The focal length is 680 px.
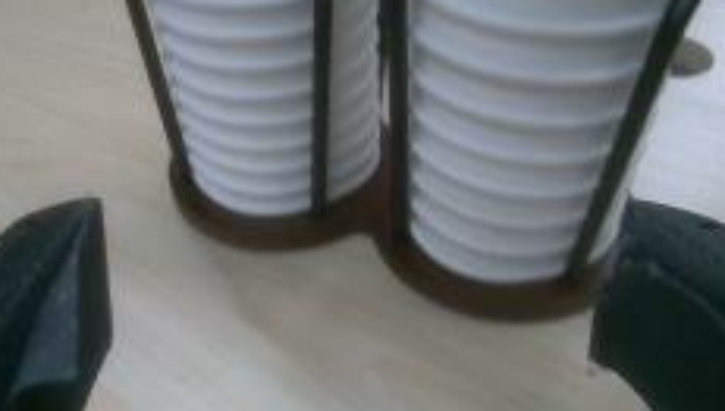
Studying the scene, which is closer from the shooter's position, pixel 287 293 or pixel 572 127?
pixel 572 127

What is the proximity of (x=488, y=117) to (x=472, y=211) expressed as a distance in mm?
40

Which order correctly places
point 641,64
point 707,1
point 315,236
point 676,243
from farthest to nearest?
point 707,1 > point 315,236 > point 641,64 > point 676,243

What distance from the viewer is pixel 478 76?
7.99 inches

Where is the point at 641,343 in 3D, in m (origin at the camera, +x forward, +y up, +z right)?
(0.094, -0.018, 0.036)

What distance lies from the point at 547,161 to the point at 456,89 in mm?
36

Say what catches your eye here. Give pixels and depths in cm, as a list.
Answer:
- holder [290,224]: 27.7 cm

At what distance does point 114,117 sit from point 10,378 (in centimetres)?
31.0

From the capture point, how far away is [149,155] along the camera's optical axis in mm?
330

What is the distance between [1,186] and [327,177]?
165 mm

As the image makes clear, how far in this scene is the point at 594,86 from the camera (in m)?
0.195

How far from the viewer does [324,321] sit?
0.258 metres

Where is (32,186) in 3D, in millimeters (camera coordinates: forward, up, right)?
(314, 9, -159)

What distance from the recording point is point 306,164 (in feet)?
0.871

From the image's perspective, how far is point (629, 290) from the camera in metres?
0.095

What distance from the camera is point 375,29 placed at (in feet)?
0.833

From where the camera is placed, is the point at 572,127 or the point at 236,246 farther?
the point at 236,246

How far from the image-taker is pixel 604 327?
0.102 metres
